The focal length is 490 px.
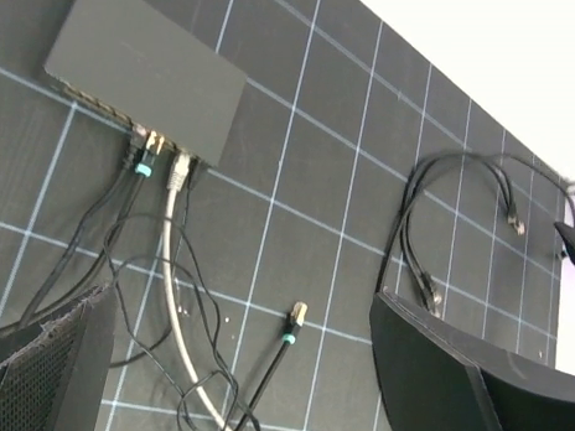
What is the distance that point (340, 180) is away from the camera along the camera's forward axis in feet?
1.855

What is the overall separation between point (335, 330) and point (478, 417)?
463 millimetres

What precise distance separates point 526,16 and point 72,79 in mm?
545

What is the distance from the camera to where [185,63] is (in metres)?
0.420

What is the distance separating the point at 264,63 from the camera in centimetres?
51.3

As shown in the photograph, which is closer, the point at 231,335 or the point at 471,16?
the point at 231,335

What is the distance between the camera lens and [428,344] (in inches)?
4.02

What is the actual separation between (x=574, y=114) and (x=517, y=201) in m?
0.155

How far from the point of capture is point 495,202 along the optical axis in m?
0.785

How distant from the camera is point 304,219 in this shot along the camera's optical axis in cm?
52.3

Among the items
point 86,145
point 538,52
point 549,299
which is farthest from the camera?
point 549,299

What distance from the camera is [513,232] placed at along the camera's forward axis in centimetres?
81.7

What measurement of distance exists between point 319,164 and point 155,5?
231mm

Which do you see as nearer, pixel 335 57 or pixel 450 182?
pixel 335 57

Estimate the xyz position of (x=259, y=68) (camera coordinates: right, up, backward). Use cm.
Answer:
(-2.9, 15.1, -50.8)

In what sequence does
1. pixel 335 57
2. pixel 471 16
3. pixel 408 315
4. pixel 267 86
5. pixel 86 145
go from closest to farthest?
1. pixel 408 315
2. pixel 86 145
3. pixel 267 86
4. pixel 335 57
5. pixel 471 16

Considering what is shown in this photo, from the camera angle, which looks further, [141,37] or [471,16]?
[471,16]

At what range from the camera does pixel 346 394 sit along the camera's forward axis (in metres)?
0.534

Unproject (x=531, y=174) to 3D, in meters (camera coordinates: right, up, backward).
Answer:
(0.423, 0.072, -0.878)

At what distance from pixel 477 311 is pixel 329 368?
307mm

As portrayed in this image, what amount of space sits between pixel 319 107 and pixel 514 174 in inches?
17.67

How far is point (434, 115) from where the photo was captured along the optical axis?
0.704 metres

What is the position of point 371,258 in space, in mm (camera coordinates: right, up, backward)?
(98, -51, -585)
